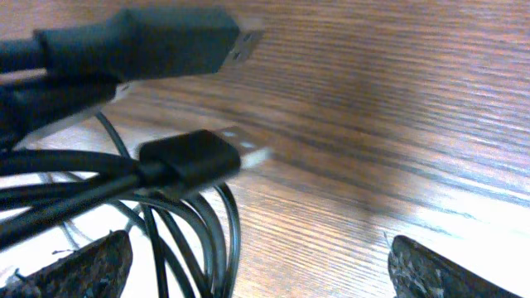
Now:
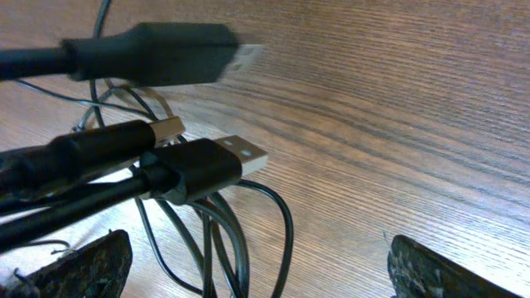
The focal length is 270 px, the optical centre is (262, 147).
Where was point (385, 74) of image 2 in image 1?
[322, 64]
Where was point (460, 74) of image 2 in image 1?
[418, 57]
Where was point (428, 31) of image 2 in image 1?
[370, 1]
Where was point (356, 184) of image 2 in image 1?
[301, 214]
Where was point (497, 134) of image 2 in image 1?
[477, 136]
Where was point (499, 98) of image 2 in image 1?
[475, 85]
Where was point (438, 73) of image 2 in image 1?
[390, 57]
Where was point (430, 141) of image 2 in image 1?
[390, 152]
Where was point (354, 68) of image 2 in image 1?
[282, 59]
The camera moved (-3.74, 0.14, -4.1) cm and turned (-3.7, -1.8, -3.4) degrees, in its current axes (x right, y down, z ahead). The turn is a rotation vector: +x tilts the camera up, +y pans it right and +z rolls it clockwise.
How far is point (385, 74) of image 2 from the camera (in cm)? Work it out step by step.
Match in image 1: (322, 64)
Lens distortion: small
Without the rotation = (322, 64) rotated by (3.7, 1.8, 3.4) degrees = (338, 48)
Disparity in x = 338 − 385 = -47 px
Pixels from centre = 338 − 262 = 76 px
Depth = (focal length × move right − pixels from centre × move ahead) / disparity = (270 × (-3.74) − 76 × (-4.1)) / (-47) = (-1009.8 − (-311.6)) / (-47) = -698.2 / (-47) = 14.9 cm
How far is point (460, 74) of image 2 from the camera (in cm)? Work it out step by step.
Match in image 1: (418, 57)
Lens distortion: small
Without the rotation = (418, 57) rotated by (3.7, 1.8, 3.4) degrees = (439, 45)
Disparity in y = 45 − 74 = -29 px
Pixels from centre = 45 − 147 = -102 px
Depth = (focal length × move down − pixels from centre × move ahead) / disparity = (270 × 0.14 − (-102) × (-4.1)) / (-29) = (37.8 − 418.2) / (-29) = -380.4 / (-29) = 13.1 cm
